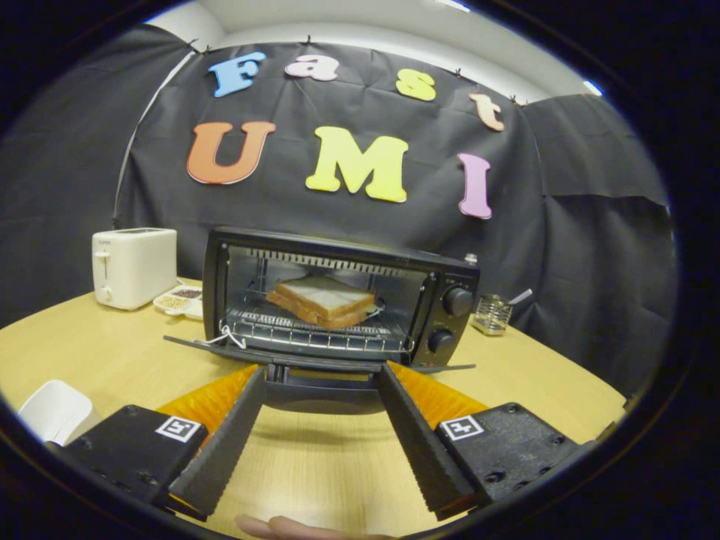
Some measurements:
Give the depth of the spot at <337, 136> relative to the camera. 743 mm
Measure how much further back the spot at <367, 205> is relative to the white pop-up toaster at pixel <133, 266>. 469 mm
Could you estimate how much farther the spot at <140, 226> is from the camera than the small divided dish at pixel <178, 299>? 191 mm
